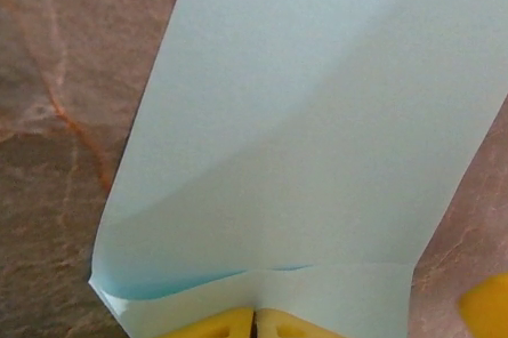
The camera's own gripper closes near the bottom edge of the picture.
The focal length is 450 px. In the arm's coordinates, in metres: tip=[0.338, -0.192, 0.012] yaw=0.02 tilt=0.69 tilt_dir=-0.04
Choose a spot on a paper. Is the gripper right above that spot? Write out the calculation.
Paper: pixel (351, 34)
Going straight down, the gripper lands at: (248, 329)
Gap right in the image ≈ 0.024 m
Gap up in the image ≈ 0.058 m
Image right, in the arm's axes = (cos(yaw), sin(yaw)) = (cos(0.02), sin(0.02)) = (1.000, 0.020)
Image up, in the arm's axes = (-sin(yaw), cos(yaw)) = (-0.020, 1.000)
Move = gap right * image right + gap up * image up = 0.024 * (1.000, 0.020) + 0.058 * (-0.020, 1.000) = (0.023, 0.058) m
New position = tip + move = (0.338, -0.192) + (0.023, 0.058) = (0.361, -0.134) m
Distance to move = sqrt(0.023^2 + 0.058^2) = 0.062 m
Lined up (within 0.02 m)? 0.062 >= 0.02, so no
